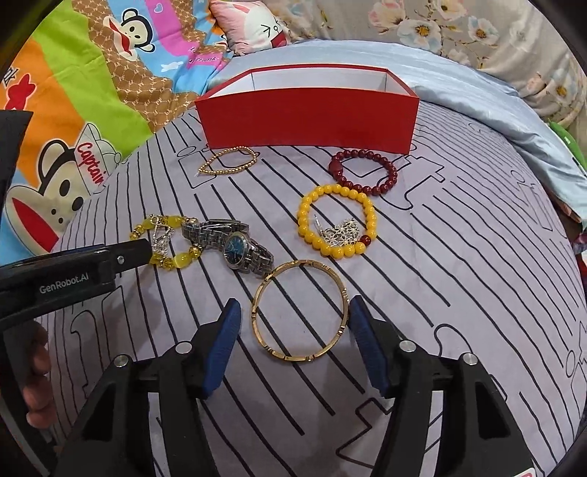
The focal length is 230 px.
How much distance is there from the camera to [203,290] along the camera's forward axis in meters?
0.137

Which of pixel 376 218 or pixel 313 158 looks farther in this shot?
pixel 313 158

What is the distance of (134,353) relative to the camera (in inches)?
4.35

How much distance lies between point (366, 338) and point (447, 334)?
0.065 m

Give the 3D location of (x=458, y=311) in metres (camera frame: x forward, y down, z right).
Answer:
(0.110, 0.040, 0.101)

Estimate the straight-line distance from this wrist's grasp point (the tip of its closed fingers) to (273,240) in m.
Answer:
0.051

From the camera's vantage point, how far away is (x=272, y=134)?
0.215m

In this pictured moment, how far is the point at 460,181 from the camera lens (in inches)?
6.92

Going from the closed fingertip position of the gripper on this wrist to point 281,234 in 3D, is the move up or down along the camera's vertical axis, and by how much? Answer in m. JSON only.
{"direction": "up", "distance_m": 0.045}

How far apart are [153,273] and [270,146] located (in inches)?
6.75

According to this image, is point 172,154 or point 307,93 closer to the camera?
point 307,93

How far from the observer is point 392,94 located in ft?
0.505

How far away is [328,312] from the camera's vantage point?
12.3cm

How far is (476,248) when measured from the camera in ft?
0.432

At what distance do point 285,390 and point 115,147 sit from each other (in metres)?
0.416

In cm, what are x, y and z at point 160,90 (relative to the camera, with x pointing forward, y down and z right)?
(36.1, -35.8, -30.9)

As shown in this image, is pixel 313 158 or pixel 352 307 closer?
pixel 352 307

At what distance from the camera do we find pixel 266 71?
0.953ft

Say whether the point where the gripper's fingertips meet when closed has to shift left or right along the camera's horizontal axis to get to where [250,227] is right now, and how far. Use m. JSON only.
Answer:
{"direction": "left", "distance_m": 0.034}

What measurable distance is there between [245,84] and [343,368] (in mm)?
387

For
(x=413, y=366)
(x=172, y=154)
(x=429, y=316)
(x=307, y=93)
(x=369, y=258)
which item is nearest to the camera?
(x=413, y=366)

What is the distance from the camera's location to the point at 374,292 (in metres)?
0.126

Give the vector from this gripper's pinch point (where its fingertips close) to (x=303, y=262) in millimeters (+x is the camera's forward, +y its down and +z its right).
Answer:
(12, -27, 5)

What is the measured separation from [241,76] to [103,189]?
0.883ft

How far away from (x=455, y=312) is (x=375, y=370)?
0.081 meters

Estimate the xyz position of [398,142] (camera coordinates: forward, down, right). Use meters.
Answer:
(0.193, -0.104, 0.103)

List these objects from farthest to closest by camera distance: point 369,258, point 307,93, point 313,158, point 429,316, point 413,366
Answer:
1. point 313,158
2. point 307,93
3. point 369,258
4. point 429,316
5. point 413,366
